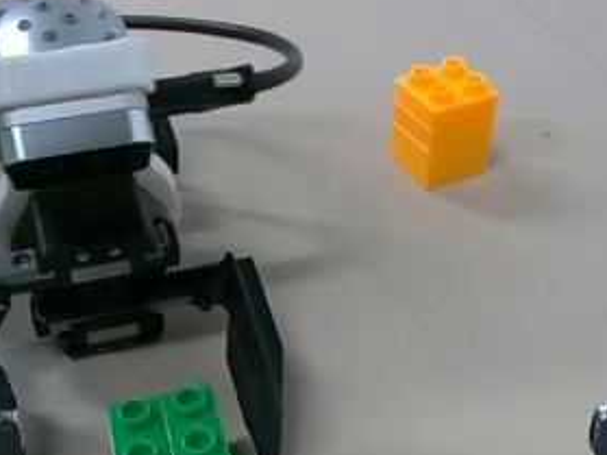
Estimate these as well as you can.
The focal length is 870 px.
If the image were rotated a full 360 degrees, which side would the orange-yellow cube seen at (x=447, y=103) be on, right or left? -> right
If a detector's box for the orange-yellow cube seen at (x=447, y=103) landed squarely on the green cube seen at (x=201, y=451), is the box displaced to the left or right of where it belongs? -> left
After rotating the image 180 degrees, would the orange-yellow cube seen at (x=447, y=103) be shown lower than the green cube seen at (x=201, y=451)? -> yes
